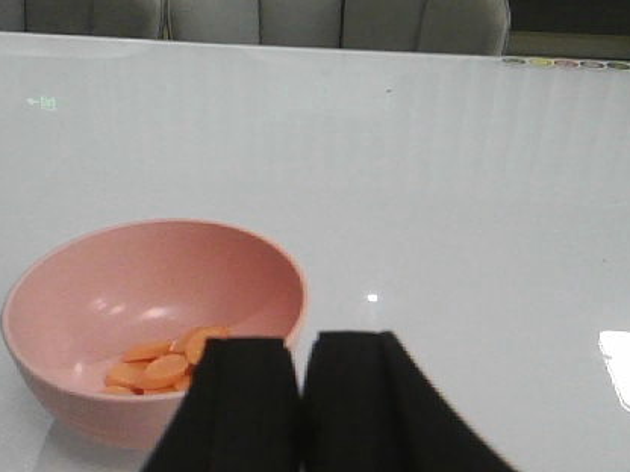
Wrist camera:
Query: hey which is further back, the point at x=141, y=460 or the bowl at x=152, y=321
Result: the bowl at x=152, y=321
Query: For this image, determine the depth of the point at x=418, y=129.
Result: 63.8 cm
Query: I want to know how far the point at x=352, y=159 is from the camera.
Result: 58.2 cm
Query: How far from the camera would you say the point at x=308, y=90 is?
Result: 71.7 cm
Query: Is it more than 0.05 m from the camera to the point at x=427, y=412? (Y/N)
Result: Y
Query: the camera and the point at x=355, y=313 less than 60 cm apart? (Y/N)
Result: Y
